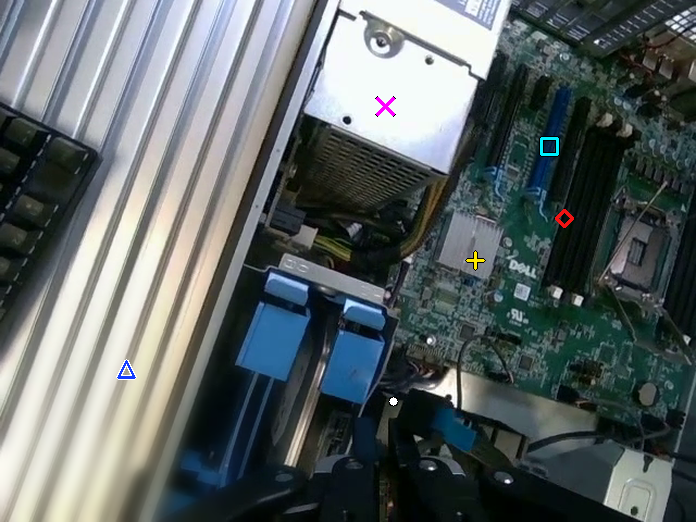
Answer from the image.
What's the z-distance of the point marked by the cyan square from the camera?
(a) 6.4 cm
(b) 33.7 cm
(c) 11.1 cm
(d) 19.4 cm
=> (b)
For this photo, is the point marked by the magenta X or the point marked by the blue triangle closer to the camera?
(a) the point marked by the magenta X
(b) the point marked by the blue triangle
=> (a)
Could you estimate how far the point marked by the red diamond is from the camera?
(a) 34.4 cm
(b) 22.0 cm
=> (a)
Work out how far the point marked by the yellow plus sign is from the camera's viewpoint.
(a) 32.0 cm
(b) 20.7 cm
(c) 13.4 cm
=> (a)
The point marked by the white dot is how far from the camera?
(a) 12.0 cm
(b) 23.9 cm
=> (b)
